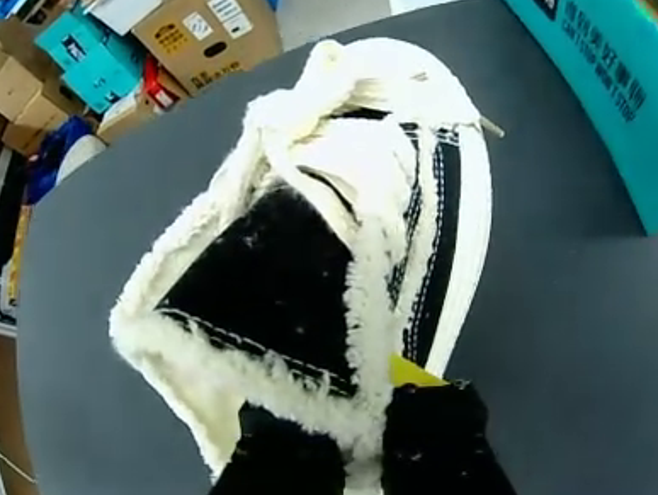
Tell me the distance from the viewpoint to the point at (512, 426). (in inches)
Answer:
roughly 8.8 inches
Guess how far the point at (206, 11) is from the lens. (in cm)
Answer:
roughly 114.2 centimeters
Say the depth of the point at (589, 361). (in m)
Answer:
roughly 0.215 meters
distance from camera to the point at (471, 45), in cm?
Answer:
roughly 32.3 centimeters
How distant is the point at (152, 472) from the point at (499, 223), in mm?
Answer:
roughly 440 millimeters
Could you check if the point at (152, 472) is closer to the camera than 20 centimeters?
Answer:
no
